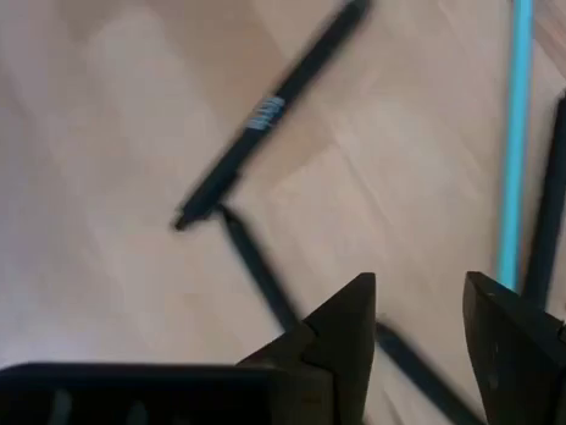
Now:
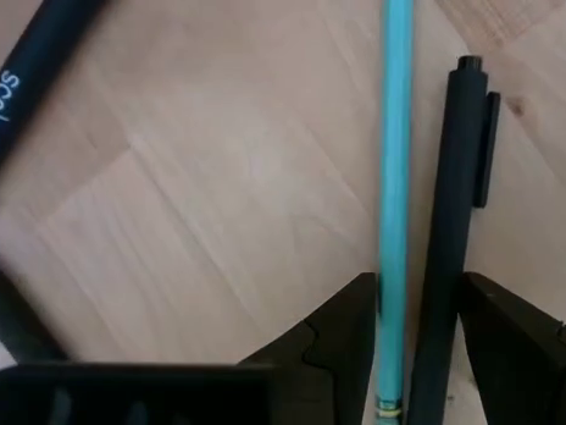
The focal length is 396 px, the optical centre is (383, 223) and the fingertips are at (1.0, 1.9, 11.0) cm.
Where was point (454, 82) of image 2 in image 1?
[561, 104]
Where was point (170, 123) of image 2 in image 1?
[363, 128]
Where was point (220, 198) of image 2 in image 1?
[393, 177]
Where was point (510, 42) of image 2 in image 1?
out of view
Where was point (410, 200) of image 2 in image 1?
[524, 184]
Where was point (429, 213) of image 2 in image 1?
[538, 192]
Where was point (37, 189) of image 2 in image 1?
[271, 169]
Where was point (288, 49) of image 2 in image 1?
[446, 83]
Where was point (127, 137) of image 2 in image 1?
[334, 136]
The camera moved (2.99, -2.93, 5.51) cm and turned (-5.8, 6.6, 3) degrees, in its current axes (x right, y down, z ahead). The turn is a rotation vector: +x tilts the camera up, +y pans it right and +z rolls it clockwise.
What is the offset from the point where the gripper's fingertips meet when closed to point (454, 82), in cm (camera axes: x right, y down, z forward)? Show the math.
Same point in image 1: (561, 104)
Lens distortion: small
Corrected for the turn = (561, 104) rotated by (5.8, -6.6, -3) degrees = (507, 57)
Parallax in x = 507 - 454 = 53 px
Pixels from centre = 507 - 383 = 124 px
Depth = (focal length * move right - pixels from centre * move ahead) / parallax = (396 * 2.99 - 124 * 5.51) / 53 = (1184.04 - 683.24) / 53 = 500.8 / 53 = 9.4 cm
Right of the camera = (x - centre x) * depth / focal length = (454 - 383) * 9.4 / 396 = 1.7 cm
Down from the camera = (y - centre y) * depth / focal length = (82 - 223) * 9.4 / 396 = -3.3 cm
From the fingertips = (right, down, depth) - fingertips = (1.7, -3.3, 9.4) - (1.0, 1.9, 11.0) = (0.7, -5.2, -1.6) cm
Would closing now pinch that exact spot? no
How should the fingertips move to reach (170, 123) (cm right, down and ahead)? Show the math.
Same point in image 1: (363, 128)
Lens distortion: small
Corrected for the turn = (363, 128) rotated by (5.8, -6.6, -3) degrees = (309, 85)
Parallax in x = 309 - 170 = 139 px
Pixels from centre = 309 - 383 = -74 px
Depth = (focal length * move right - pixels from centre * move ahead) / parallax = (396 * 2.99 - (-74) * 5.51) / 139 = (1184.04 - (-407.74)) / 139 = 1591.78 / 139 = 11.5 cm
Right of the camera = (x - centre x) * depth / focal length = (170 - 383) * 11.5 / 396 = -6.2 cm
Down from the camera = (y - centre y) * depth / focal length = (123 - 223) * 11.5 / 396 = -2.9 cm
From the fingertips = (right, down, depth) - fingertips = (-6.2, -2.9, 11.5) - (1.0, 1.9, 11.0) = (-7.2, -4.8, 0.5) cm
Would closing now pinch that exact spot? no
